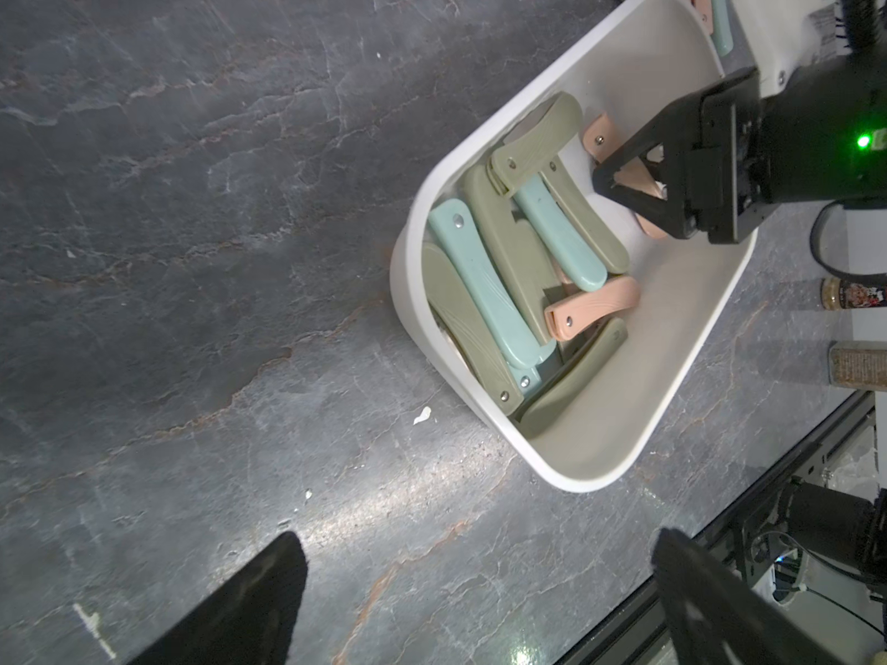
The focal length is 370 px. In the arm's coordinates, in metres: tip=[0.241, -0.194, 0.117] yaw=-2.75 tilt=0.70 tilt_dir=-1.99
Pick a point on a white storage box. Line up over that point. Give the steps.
White storage box: at (669, 356)
Spot straight below the gripper: (365, 440)
Error right in the image ~ 0.158 m
Error up in the image ~ 0.037 m
Image right, in the arm's axes = (cos(yaw), sin(yaw)) = (cos(-2.75), sin(-2.75)) = (-0.924, -0.382)
Image up, in the arm's axes = (-sin(yaw), cos(yaw)) = (0.382, -0.924)
Move = error right * image right + error up * image up = 0.158 * (-0.924, -0.382) + 0.037 * (0.382, -0.924) = (-0.132, -0.095) m
Goal = tip + move = (0.241, -0.194) + (-0.132, -0.095) = (0.109, -0.289) m
Distance to move = sqrt((-0.132)**2 + (-0.095)**2) = 0.163 m
Lined up to begin with (within 0.02 m)? 0.163 >= 0.02, so no
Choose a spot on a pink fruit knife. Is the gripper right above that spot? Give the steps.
Pink fruit knife: at (599, 134)
Spot straight below the gripper: (365, 440)
Error right in the image ~ 0.149 m
Error up in the image ~ 0.174 m
Image right, in the arm's axes = (cos(yaw), sin(yaw)) = (cos(-2.75), sin(-2.75)) = (-0.924, -0.382)
Image up, in the arm's axes = (-sin(yaw), cos(yaw)) = (0.382, -0.924)
Move = error right * image right + error up * image up = 0.149 * (-0.924, -0.382) + 0.174 * (0.382, -0.924) = (-0.071, -0.218) m
Goal = tip + move = (0.241, -0.194) + (-0.071, -0.218) = (0.170, -0.412) m
Distance to move = sqrt((-0.071)**2 + (-0.218)**2) = 0.229 m
Lined up (within 0.02 m)? 0.229 >= 0.02, so no
